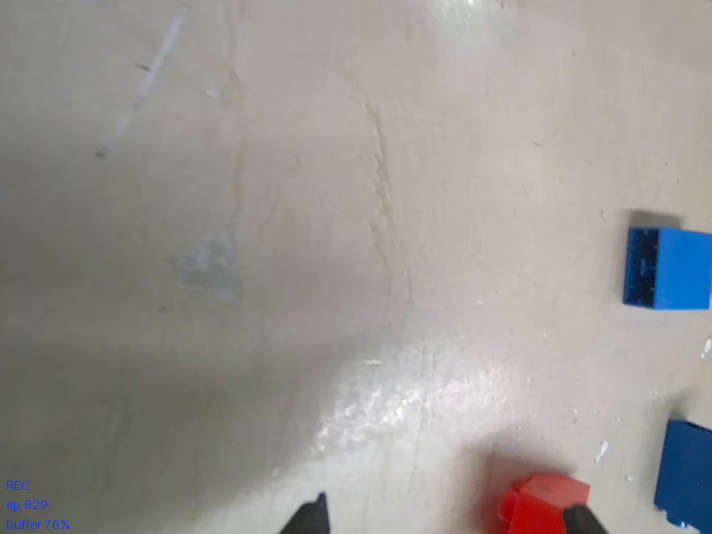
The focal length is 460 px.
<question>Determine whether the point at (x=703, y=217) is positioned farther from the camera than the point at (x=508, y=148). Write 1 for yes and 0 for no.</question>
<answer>1</answer>
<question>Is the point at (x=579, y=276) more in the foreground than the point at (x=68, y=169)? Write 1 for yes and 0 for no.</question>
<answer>0</answer>
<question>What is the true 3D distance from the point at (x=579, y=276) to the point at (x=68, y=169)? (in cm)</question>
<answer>roughly 16.4cm</answer>
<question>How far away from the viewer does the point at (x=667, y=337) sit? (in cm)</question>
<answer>roughly 19.2cm</answer>
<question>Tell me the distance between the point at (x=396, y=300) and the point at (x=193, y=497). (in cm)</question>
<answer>roughly 7.4cm</answer>
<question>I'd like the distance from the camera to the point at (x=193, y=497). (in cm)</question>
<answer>roughly 13.4cm</answer>
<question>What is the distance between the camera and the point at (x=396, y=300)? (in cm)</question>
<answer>roughly 14.9cm</answer>
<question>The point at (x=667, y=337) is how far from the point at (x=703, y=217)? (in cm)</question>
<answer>roughly 5.8cm</answer>
